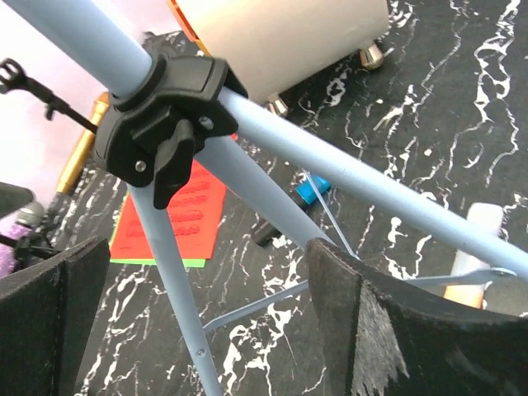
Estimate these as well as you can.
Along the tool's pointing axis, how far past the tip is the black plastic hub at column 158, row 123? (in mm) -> 16 millimeters
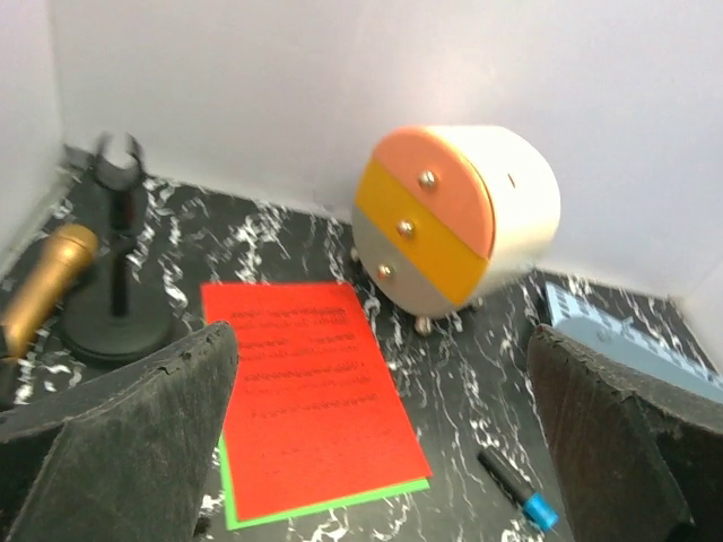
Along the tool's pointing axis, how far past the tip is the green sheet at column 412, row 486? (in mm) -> 78 millimeters
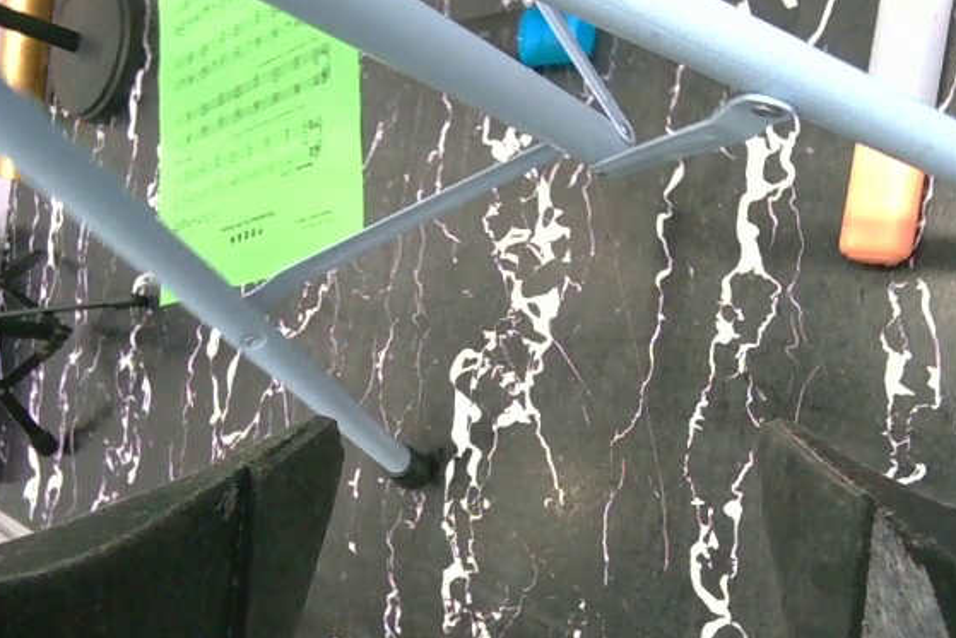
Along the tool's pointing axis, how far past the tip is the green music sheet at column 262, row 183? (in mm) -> 293 millimeters
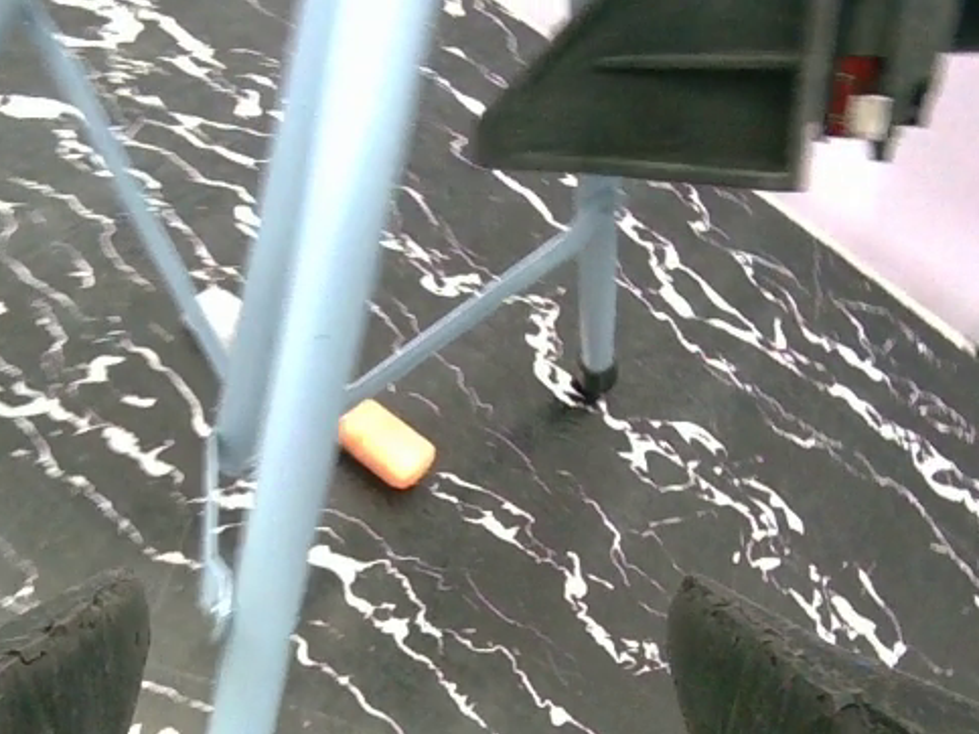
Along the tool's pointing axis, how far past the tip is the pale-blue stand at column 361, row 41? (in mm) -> 42 millimeters
